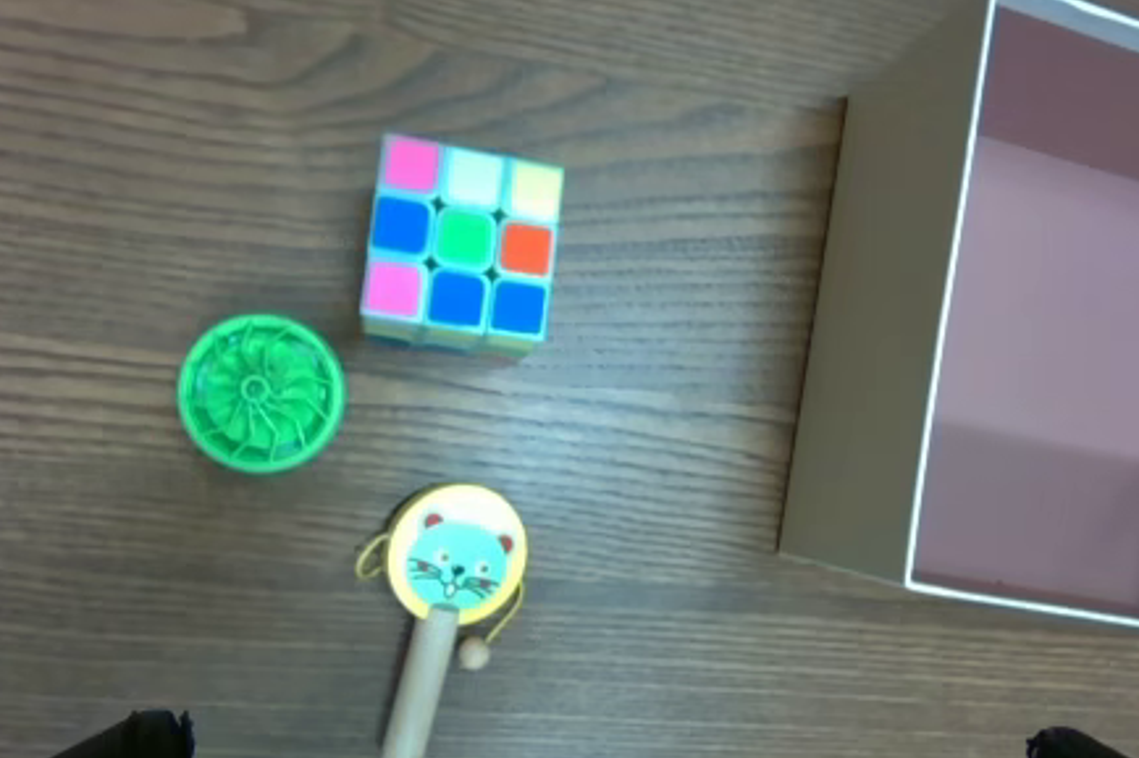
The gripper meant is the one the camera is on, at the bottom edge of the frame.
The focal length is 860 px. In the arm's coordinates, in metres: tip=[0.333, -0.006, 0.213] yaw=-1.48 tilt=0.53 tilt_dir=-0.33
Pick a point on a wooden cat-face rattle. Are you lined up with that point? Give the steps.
Wooden cat-face rattle: at (457, 552)
Spot straight below the gripper: (469, 562)
Offset right in the image ≈ -0.005 m
Offset up in the image ≈ 0.003 m
Image right, in the arm's axes = (cos(yaw), sin(yaw)) = (cos(-1.48), sin(-1.48)) = (0.091, -0.996)
Image up, in the arm's axes = (-sin(yaw), cos(yaw)) = (0.996, 0.091)
Move = offset right * image right + offset up * image up = -0.005 * (0.091, -0.996) + 0.003 * (0.996, 0.091) = (0.003, 0.005) m
Goal = tip + move = (0.333, -0.006) + (0.003, 0.005) = (0.336, -0.001) m
Length of the move = sqrt(0.003^2 + 0.005^2) = 0.006 m
Lined up (within 0.02 m)? 0.006 < 0.02, so yes
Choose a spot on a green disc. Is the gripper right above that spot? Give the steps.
Green disc: at (258, 371)
Spot straight below the gripper: (469, 562)
Offset right in the image ≈ -0.070 m
Offset up in the image ≈ 0.064 m
Image right, in the arm's axes = (cos(yaw), sin(yaw)) = (cos(-1.48), sin(-1.48)) = (0.091, -0.996)
Image up, in the arm's axes = (-sin(yaw), cos(yaw)) = (0.996, 0.091)
Move = offset right * image right + offset up * image up = -0.070 * (0.091, -0.996) + 0.064 * (0.996, 0.091) = (0.057, 0.076) m
Goal = tip + move = (0.333, -0.006) + (0.057, 0.076) = (0.390, 0.070) m
Length of the move = sqrt(0.057^2 + 0.076^2) = 0.095 m
Lined up (within 0.02 m)? 0.095 >= 0.02, so no
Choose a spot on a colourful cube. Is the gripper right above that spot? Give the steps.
Colourful cube: at (463, 237)
Spot straight below the gripper: (469, 562)
Offset right in the image ≈ -0.007 m
Offset up in the image ≈ 0.102 m
Image right, in the arm's axes = (cos(yaw), sin(yaw)) = (cos(-1.48), sin(-1.48)) = (0.091, -0.996)
Image up, in the arm's axes = (-sin(yaw), cos(yaw)) = (0.996, 0.091)
Move = offset right * image right + offset up * image up = -0.007 * (0.091, -0.996) + 0.102 * (0.996, 0.091) = (0.101, 0.016) m
Goal = tip + move = (0.333, -0.006) + (0.101, 0.016) = (0.434, 0.010) m
Length of the move = sqrt(0.101^2 + 0.016^2) = 0.102 m
Lined up (within 0.02 m)? 0.102 >= 0.02, so no
